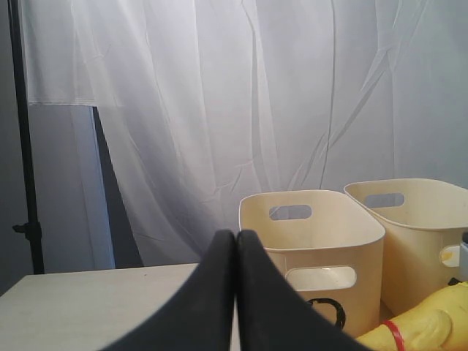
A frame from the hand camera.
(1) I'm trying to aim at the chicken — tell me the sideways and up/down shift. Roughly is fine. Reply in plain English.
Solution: The alignment correction needed for the chicken in the gripper frame is 21 centimetres to the right and 22 centimetres down.
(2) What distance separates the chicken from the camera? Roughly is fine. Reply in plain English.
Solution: In this image, the depth of the chicken is roughly 38 centimetres.
